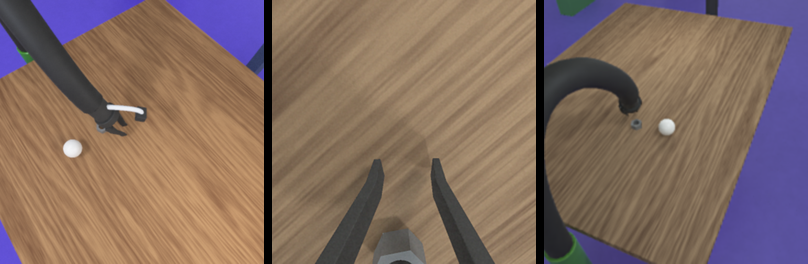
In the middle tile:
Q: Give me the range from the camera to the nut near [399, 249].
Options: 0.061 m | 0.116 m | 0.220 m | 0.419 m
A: 0.116 m
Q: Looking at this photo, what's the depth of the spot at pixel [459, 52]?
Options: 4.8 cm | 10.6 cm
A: 10.6 cm
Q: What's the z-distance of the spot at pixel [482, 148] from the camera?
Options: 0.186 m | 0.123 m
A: 0.123 m
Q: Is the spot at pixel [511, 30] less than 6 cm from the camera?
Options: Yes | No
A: No
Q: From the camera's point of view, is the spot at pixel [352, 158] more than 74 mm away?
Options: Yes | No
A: Yes
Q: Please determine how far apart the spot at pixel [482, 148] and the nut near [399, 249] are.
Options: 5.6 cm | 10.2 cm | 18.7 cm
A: 10.2 cm
